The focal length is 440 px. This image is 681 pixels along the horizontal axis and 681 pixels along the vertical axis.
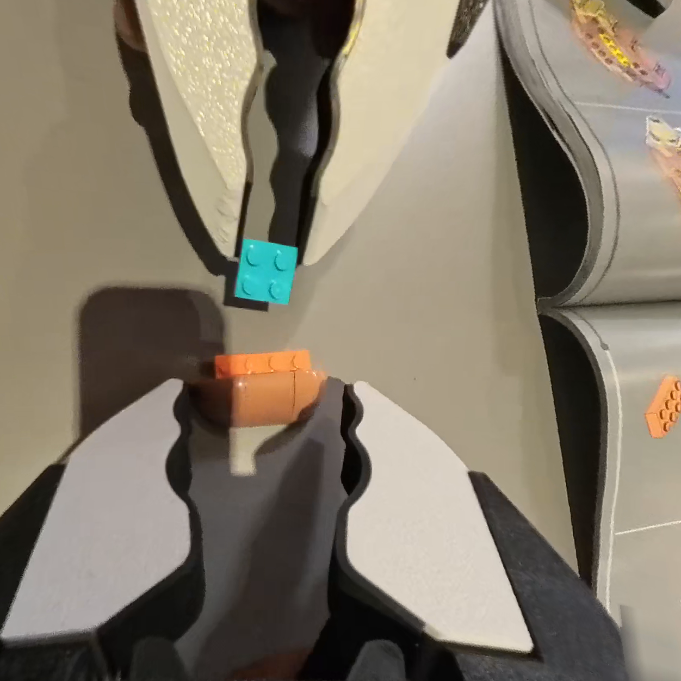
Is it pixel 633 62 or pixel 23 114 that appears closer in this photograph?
pixel 23 114

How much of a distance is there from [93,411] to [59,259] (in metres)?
0.051

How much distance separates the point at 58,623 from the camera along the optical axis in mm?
51

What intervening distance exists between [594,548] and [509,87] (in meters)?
0.193

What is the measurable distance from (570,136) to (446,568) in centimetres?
17.5

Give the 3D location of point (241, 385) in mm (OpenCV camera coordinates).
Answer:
(-32, 15, 133)

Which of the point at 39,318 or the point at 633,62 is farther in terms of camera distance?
the point at 633,62

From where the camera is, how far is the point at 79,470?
79mm

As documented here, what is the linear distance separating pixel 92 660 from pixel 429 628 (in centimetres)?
4.9

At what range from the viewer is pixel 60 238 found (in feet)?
0.453

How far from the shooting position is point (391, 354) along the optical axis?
172mm

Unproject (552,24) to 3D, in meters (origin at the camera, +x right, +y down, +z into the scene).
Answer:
(0.086, -0.130, 0.231)

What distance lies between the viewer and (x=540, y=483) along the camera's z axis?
0.594ft

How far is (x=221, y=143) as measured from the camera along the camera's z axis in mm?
108

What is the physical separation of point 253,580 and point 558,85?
22.3cm

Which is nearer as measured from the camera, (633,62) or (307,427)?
(307,427)

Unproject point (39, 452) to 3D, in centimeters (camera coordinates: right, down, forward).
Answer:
(-9.3, 3.5, 11.8)

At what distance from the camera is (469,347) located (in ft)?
0.606

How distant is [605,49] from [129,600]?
28.0cm

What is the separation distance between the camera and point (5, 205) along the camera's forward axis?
5.29 inches

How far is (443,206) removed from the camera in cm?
19.6
